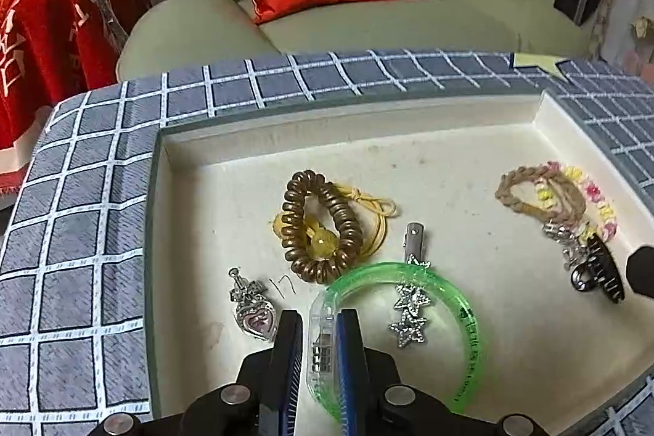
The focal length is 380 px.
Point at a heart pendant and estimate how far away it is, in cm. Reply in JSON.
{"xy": [256, 314], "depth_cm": 16.3}
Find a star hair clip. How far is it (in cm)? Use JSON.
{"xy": [408, 305], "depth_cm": 16.7}
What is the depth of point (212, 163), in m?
0.231
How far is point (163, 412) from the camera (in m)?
0.114
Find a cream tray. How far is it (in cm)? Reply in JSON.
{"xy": [551, 327], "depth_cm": 16.2}
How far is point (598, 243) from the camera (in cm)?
17.9
